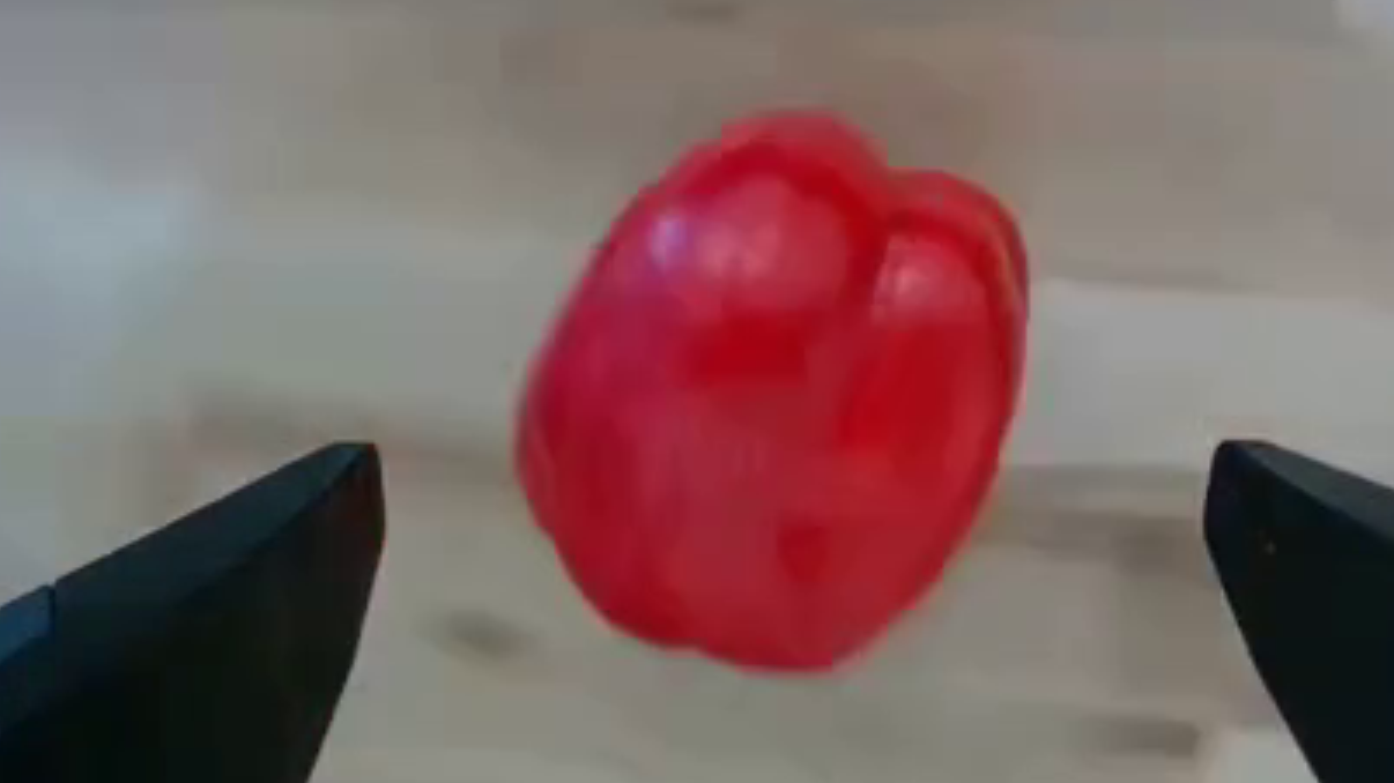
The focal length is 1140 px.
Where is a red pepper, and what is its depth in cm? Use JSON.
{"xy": [771, 389], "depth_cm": 15.8}
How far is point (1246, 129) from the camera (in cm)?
20.4
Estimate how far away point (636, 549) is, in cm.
16.7
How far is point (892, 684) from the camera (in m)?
0.246
